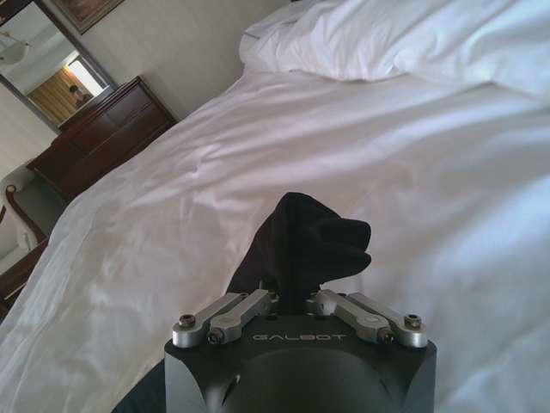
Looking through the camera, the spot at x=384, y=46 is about 19.4 in away.
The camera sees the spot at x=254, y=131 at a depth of 28.6 in.
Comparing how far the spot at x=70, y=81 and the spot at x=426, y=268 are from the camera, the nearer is the spot at x=426, y=268.
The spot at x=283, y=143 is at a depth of 24.3 in.
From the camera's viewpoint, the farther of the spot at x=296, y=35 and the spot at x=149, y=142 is the spot at x=149, y=142.
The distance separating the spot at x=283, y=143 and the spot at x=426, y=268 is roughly 15.9 in.
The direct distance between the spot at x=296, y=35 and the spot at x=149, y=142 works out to 93.2 in.
